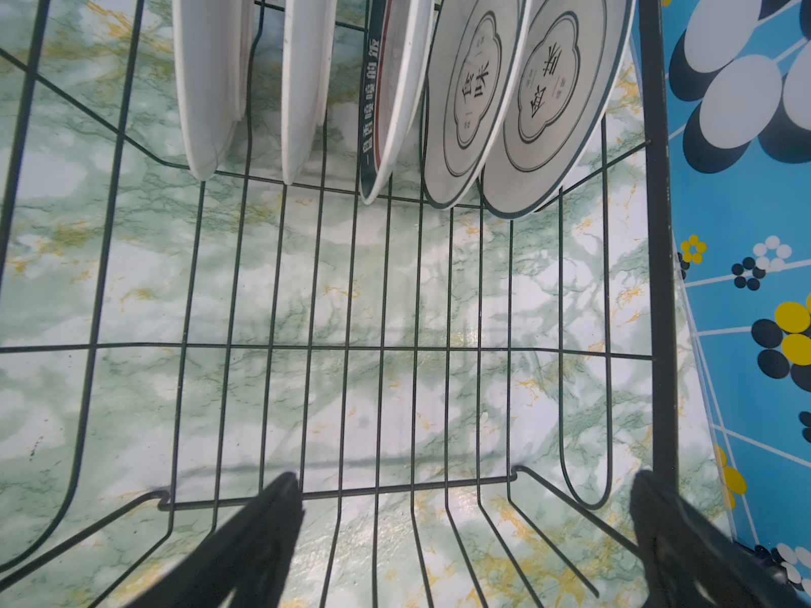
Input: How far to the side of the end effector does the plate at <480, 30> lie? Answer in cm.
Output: right by 1.2 cm
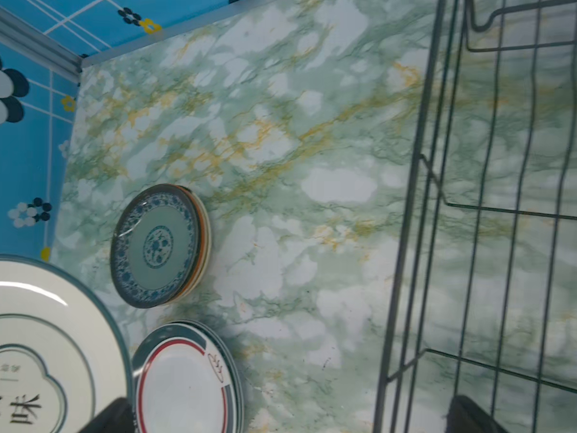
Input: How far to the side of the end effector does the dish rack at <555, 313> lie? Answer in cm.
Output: right by 21.3 cm
